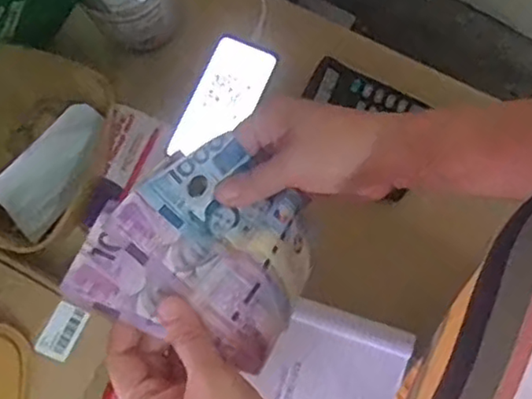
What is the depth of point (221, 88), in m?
0.705
